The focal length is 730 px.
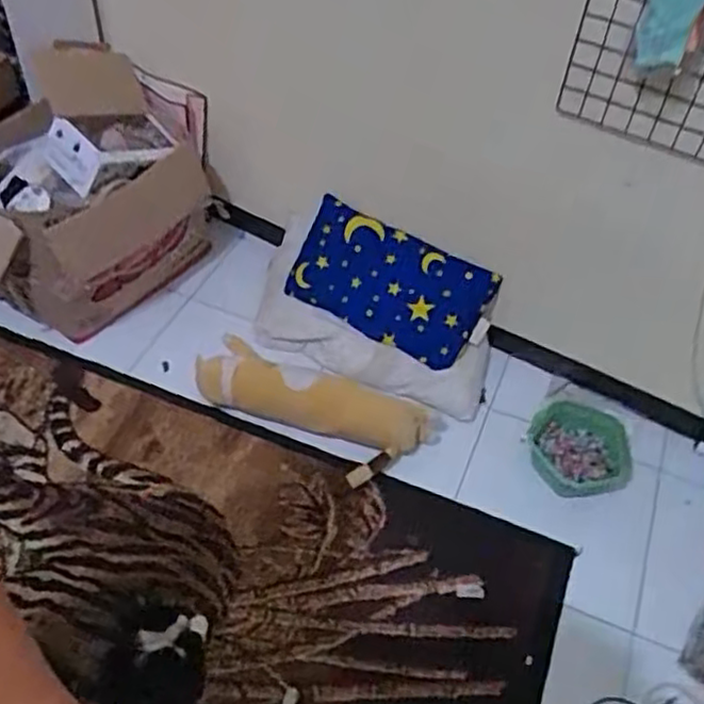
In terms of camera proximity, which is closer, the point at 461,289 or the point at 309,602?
the point at 309,602

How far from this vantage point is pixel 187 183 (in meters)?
1.584

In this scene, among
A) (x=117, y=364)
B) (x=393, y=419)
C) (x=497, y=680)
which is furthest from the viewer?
(x=117, y=364)

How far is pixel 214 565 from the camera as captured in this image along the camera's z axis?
53.31 inches

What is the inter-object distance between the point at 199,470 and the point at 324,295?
0.486m

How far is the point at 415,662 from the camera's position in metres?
1.277

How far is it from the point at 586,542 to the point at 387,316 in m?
0.641

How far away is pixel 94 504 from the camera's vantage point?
1.431m

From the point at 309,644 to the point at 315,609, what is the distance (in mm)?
65

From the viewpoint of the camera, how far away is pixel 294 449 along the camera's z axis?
1.549 meters

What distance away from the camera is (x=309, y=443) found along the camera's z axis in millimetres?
1553

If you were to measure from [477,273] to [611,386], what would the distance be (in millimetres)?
421

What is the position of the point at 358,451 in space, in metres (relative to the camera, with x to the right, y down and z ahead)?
(0.013, 0.208, 1.519)

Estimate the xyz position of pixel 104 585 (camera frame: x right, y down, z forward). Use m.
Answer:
(-0.452, 0.427, 1.325)

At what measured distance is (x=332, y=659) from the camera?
1277 mm

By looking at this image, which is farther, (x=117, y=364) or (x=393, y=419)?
(x=117, y=364)

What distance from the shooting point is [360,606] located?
1.346 metres

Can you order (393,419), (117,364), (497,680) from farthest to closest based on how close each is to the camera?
1. (117,364)
2. (393,419)
3. (497,680)

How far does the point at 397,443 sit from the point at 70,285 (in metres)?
0.743

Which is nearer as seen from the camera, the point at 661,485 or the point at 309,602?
the point at 309,602

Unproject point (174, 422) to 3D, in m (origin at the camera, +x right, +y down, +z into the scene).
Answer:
(-0.384, 0.152, 1.571)

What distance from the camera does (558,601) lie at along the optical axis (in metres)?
1.389

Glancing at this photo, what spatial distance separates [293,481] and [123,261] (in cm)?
57.1
